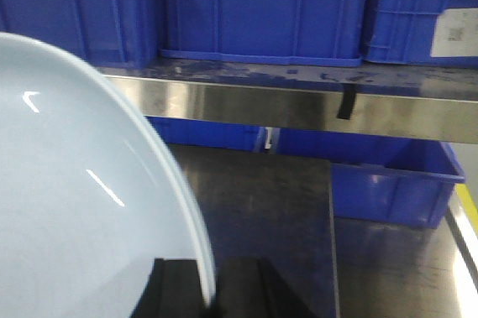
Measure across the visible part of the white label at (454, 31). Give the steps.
True size ~ 7.6 cm
Edge pixels: (454, 8), (454, 57)
Size in pixels = 57 - 8 = 49 px
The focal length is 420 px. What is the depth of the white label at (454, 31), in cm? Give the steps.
Depth = focal length * true size / size in pixels = 420 * 7.6 / 49 = 65.1 cm
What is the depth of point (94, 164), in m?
0.15
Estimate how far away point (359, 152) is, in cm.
131.4
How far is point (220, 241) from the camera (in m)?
0.45
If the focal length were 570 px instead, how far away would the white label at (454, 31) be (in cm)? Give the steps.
Depth = focal length * true size / size in pixels = 570 * 7.6 / 49 = 88.4 cm
